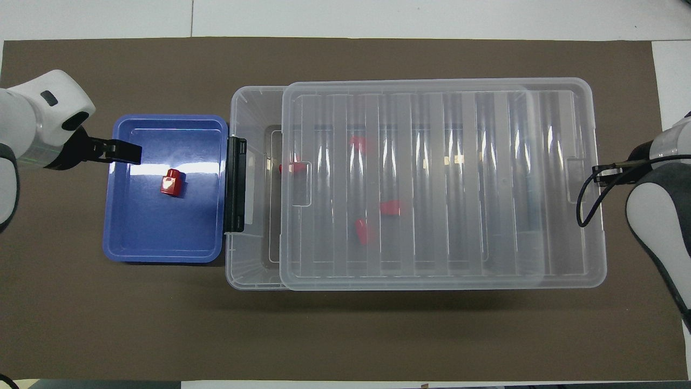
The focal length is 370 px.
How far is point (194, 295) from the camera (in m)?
0.827
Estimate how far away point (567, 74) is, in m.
0.887
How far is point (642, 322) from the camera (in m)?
0.820
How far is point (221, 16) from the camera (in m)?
0.908
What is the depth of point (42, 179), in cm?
86.8
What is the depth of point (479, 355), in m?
0.815
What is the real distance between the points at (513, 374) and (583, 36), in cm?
81.4
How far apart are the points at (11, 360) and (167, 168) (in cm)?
53.1
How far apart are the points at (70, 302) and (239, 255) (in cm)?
39.0
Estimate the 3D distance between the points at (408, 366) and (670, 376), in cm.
57.2
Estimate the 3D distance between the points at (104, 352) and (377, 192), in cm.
69.6
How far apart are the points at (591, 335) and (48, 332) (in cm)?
119.8
